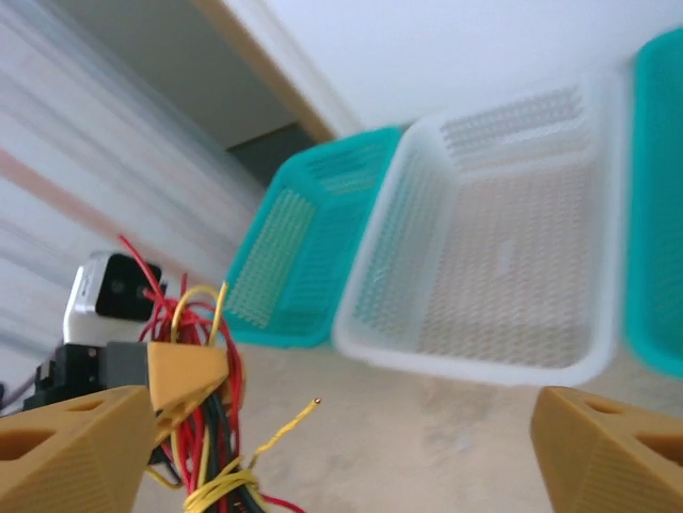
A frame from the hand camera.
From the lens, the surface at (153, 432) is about 97mm away.
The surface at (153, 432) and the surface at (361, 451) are 427mm apart.
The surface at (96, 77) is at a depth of 742mm.
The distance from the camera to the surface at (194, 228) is 873mm.
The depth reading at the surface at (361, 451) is 476mm.
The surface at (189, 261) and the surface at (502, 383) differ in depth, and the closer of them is the surface at (502, 383).
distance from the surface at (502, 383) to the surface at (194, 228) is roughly 712mm
